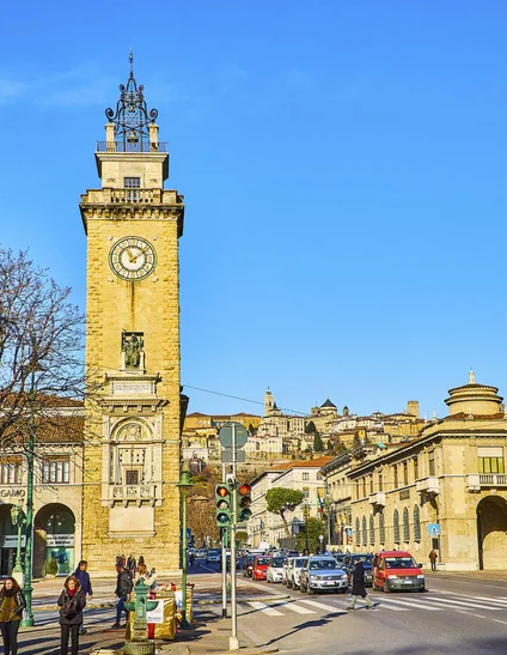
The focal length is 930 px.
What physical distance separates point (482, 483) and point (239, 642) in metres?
47.0

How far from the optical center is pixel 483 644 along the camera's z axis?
18086 mm

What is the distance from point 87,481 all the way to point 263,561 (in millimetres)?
13154

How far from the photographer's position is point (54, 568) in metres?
59.0

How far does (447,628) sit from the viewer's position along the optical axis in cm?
2166

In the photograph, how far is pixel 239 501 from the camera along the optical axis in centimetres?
2033

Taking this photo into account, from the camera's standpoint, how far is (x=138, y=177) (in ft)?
185

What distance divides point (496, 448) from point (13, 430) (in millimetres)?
46757

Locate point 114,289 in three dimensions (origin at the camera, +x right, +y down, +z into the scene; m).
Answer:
(-8.03, -2.21, 53.94)

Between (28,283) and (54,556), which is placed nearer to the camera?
(28,283)

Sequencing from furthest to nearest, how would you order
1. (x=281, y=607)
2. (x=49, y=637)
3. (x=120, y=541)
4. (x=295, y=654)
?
(x=120, y=541), (x=281, y=607), (x=49, y=637), (x=295, y=654)

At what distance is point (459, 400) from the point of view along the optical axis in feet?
244

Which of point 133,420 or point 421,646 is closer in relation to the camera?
point 421,646

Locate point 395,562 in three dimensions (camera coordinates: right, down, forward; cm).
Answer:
(586, 969, 3862)

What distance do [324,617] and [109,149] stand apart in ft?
125

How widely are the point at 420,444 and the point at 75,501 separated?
2650 centimetres

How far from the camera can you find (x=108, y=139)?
191ft

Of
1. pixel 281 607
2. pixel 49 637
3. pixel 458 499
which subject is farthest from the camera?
pixel 458 499

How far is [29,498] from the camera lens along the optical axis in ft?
87.0

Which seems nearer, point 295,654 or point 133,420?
point 295,654

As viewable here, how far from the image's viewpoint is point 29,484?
26.7 meters

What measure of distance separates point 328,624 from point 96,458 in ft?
96.4

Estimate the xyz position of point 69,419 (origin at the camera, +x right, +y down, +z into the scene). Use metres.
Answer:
(-6.09, 3.05, 31.03)
